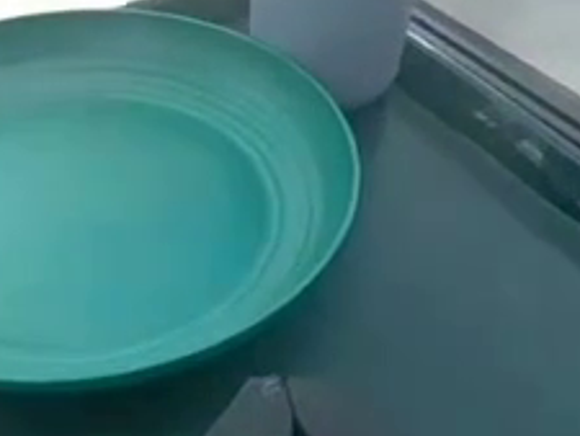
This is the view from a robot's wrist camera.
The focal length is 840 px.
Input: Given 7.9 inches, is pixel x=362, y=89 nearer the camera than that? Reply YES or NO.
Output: NO
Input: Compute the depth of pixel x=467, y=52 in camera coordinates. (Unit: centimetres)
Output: around 48.4 centimetres
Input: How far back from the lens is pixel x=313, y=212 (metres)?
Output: around 0.369 metres
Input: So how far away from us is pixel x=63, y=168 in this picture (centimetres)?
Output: around 40.7 centimetres
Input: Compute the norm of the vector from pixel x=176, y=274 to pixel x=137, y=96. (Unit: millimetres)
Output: around 124 millimetres
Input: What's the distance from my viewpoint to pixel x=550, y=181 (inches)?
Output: around 16.7 inches
